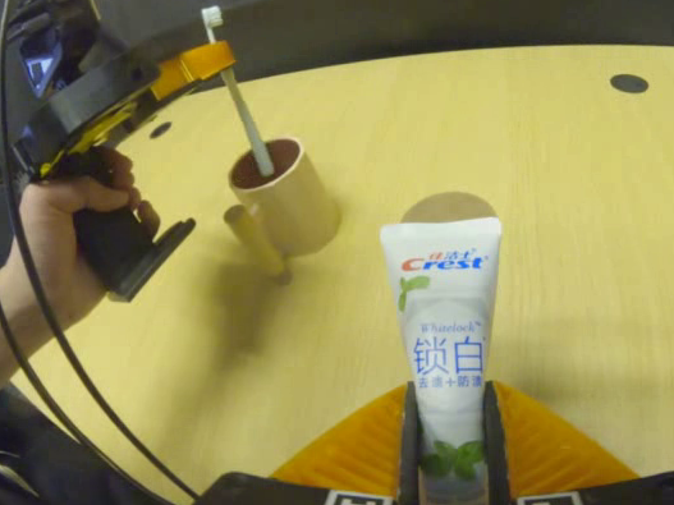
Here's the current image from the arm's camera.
Q: I need to know which is nearer the camera, the coaster at pixel (448,207) or the desktop at pixel (637,270). Answer in a sentence.
A: Comparing how far the coaster at pixel (448,207) and the desktop at pixel (637,270) are from the camera, the nearer is the desktop.
Q: distance camera the cup at pixel (285,196)
Answer in a sentence.
A: The distance from the camera to the cup at pixel (285,196) is 31.9 cm.
Q: Let me know the depth of the toothpaste at pixel (448,347). Answer in a sentence.
A: The toothpaste at pixel (448,347) has a depth from the camera of 13.2 cm.
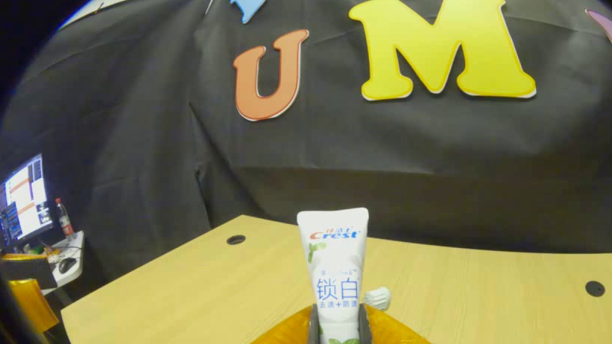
Q: I need to know which is nearer the camera, pixel (541,130) or the toothpaste tube at pixel (335,284). Answer in a sentence.
A: Comparing how far pixel (541,130) and the toothpaste tube at pixel (335,284) are from the camera, the nearer is the toothpaste tube at pixel (335,284).
Q: distance camera pixel (492,306)
Answer in a sentence.
A: The distance from the camera to pixel (492,306) is 20.4 cm.
Q: Let me know the depth of pixel (238,331). Answer in a sentence.
A: Pixel (238,331) has a depth from the camera of 24.4 cm.
